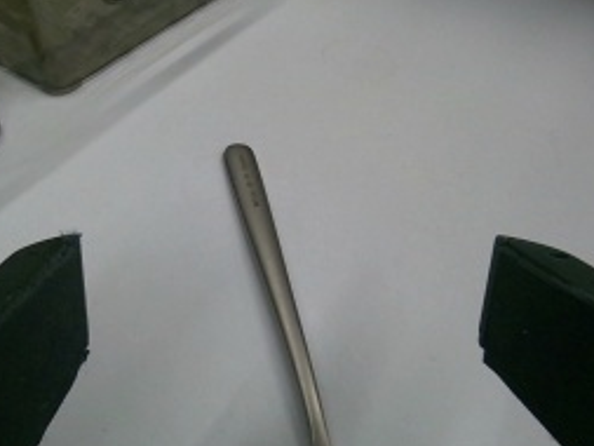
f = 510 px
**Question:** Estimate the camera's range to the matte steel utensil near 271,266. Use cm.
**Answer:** 18.0

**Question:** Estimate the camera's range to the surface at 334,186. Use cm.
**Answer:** 21.6

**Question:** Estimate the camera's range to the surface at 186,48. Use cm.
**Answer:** 26.6

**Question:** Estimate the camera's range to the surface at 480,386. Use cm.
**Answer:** 16.8

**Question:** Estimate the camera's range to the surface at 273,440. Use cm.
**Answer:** 14.4

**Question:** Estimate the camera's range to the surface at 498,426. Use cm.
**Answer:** 16.0

